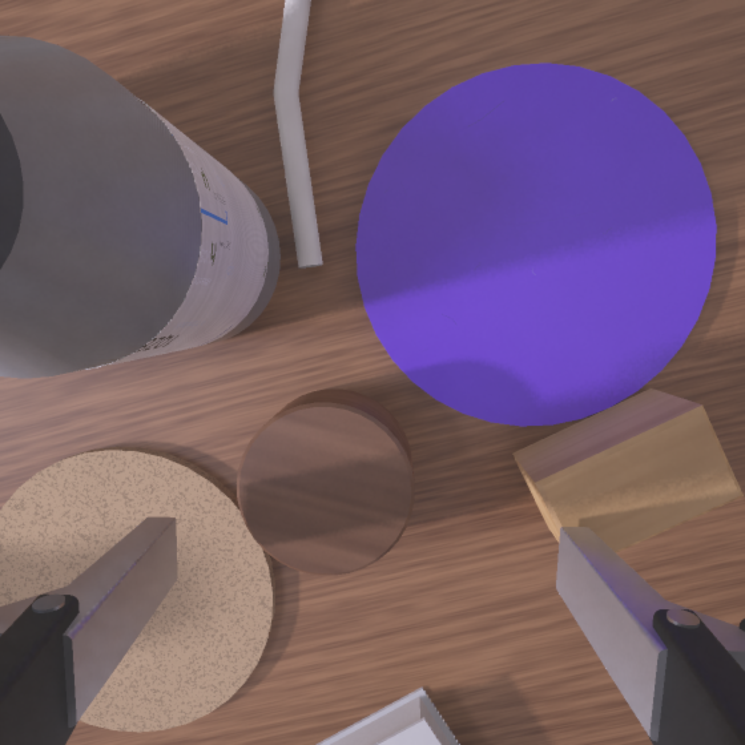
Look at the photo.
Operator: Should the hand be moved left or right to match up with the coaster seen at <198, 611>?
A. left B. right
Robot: A
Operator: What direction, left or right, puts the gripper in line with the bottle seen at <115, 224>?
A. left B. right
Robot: A
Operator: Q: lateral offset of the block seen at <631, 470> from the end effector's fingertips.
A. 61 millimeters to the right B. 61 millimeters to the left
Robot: A
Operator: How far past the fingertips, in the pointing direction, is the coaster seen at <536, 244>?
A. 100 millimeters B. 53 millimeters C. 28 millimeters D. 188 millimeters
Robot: C
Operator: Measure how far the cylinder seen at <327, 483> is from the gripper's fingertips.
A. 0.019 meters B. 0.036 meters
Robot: A
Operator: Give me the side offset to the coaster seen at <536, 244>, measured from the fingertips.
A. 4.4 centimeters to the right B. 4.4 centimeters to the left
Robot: A
